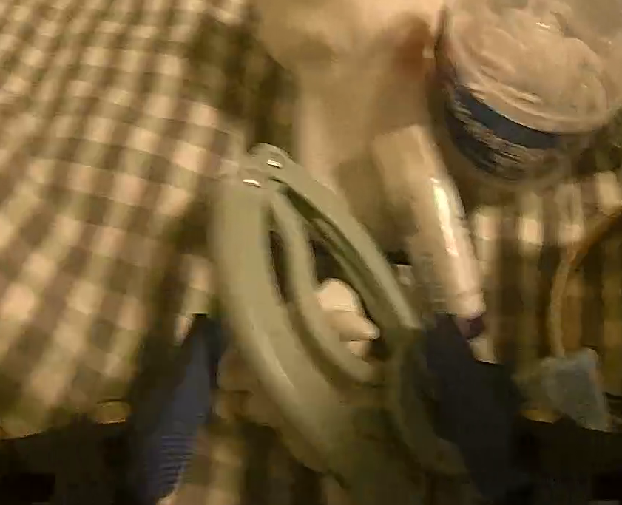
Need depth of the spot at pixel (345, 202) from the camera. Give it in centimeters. 13.4 centimeters
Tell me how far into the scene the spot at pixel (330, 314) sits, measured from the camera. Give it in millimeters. 118 millimeters
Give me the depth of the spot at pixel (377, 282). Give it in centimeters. 12.0 centimeters
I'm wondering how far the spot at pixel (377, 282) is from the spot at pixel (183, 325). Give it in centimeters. 6.4 centimeters
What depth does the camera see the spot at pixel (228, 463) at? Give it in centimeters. 12.1 centimeters
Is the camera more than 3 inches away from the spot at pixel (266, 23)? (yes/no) yes
